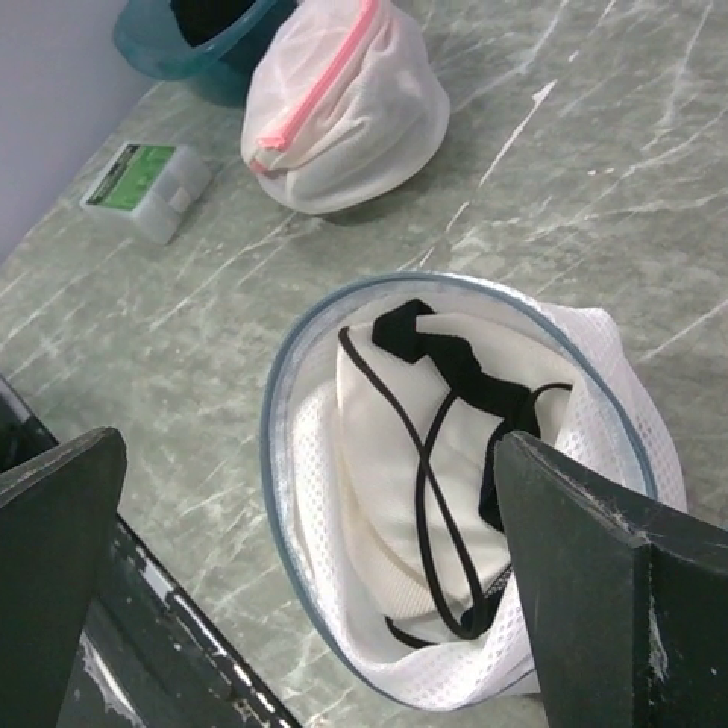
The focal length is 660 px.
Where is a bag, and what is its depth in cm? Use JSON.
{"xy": [348, 99], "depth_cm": 41.7}
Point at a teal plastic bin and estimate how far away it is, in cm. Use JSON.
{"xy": [213, 67], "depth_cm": 59.7}
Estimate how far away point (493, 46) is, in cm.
52.0
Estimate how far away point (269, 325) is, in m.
0.49
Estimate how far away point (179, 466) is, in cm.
46.1
